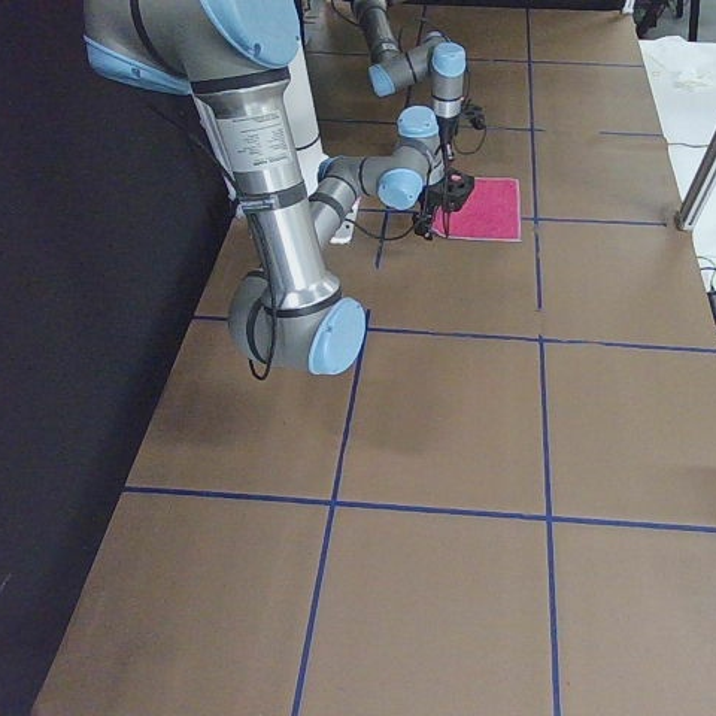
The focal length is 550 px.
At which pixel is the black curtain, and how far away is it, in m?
(97, 208), 1.017 m
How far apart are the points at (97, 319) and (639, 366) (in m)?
1.10
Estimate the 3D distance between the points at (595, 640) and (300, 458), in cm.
61.2
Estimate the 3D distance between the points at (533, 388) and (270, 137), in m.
0.73
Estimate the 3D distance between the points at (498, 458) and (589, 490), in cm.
17.9
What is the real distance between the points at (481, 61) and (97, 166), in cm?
139.3
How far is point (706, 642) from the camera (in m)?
0.89
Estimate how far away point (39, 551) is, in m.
0.97
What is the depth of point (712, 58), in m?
2.15
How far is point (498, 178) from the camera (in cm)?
156.3
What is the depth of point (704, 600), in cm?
92.9
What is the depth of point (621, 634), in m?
0.90
